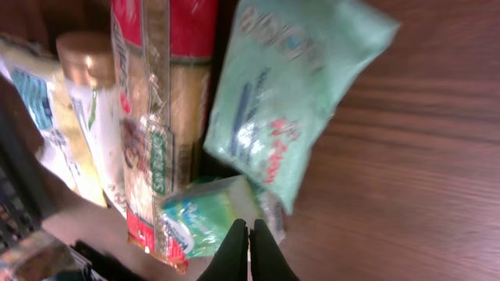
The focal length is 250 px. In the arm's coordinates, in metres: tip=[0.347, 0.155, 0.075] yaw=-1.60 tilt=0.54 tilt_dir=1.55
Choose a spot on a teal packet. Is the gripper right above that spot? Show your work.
Teal packet: at (306, 43)
Spot straight below the gripper: (302, 165)
Gap right in the picture ≈ -0.003 m
Gap up in the picture ≈ 0.063 m
Picture right, in the arm's axes = (cos(yaw), sin(yaw)) = (cos(-1.60), sin(-1.60)) = (-0.029, -1.000)
Picture up, in the arm's axes = (-sin(yaw), cos(yaw)) = (1.000, -0.029)
Move = gap right × picture right + gap up × picture up = -0.003 × (-0.029, -1.000) + 0.063 × (1.000, -0.029) = (0.063, 0.001) m
Target = tip + move = (0.347, 0.155) + (0.063, 0.001) = (0.410, 0.156) m
Length of the move = √(0.063² + 0.001²) = 0.063 m
Lined up (within 0.02 m)? 0.063 ≥ 0.02, so no
